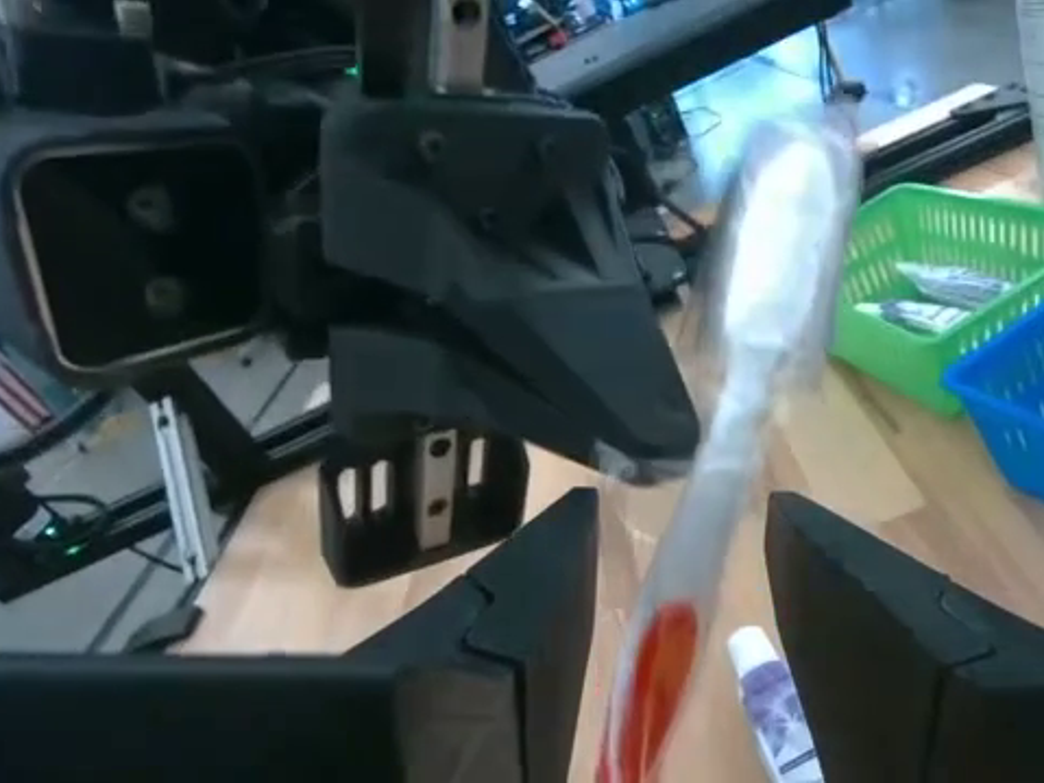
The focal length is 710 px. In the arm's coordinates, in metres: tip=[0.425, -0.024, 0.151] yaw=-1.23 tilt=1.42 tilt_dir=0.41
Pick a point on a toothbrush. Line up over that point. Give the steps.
Toothbrush: at (792, 195)
Where the gripper would land: (696, 515)
Gap right in the picture ≈ 0.031 m
Gap up in the picture ≈ 0.025 m
Picture right, in the arm's axes = (cos(yaw), sin(yaw)) = (cos(-1.23), sin(-1.23)) = (0.334, -0.942)
Picture up, in the arm's axes = (-sin(yaw), cos(yaw)) = (0.942, 0.334)
Move = gap right × picture right + gap up × picture up = 0.031 × (0.334, -0.942) + 0.025 × (0.942, 0.334) = (0.034, -0.021) m
New position = tip + move = (0.425, -0.024) + (0.034, -0.021) = (0.459, -0.045) m
Length of the move = √(0.034² + (-0.021)²) = 0.040 m
Lined up before the move (within 0.02 m)? 0.040 ≥ 0.02, so no
